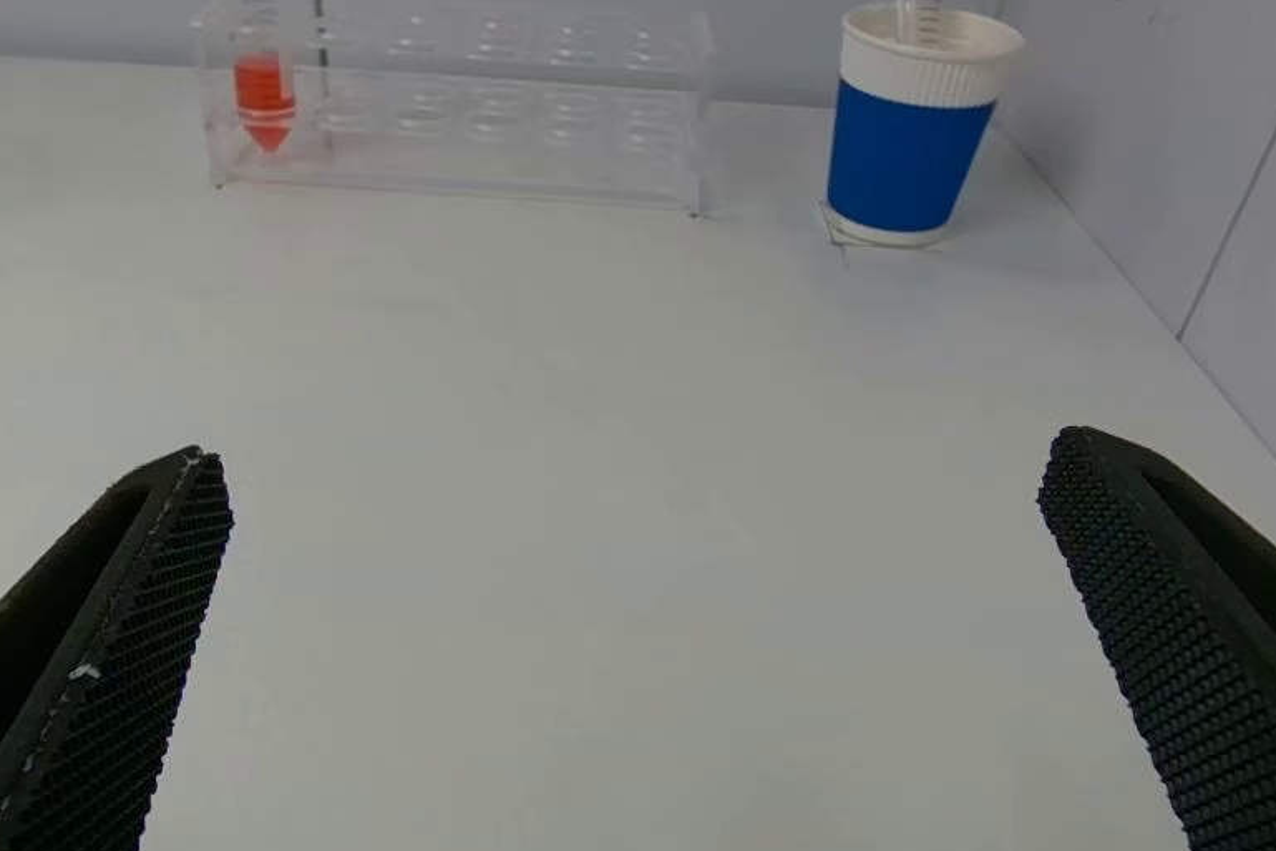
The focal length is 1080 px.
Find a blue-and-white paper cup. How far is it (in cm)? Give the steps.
Pixel: (916, 90)
Edges: (912, 243), (931, 49)
Apparent span = √((931 − 912)² + (243 − 49)²) = 195 px
True span ≈ 8.8 cm
Distance = focal length × true span ÷ apparent span = 1080 × 8.8 ÷ 195 = 48.7 cm
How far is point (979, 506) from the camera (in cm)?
35.4
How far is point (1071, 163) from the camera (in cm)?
55.6
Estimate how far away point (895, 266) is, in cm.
49.1
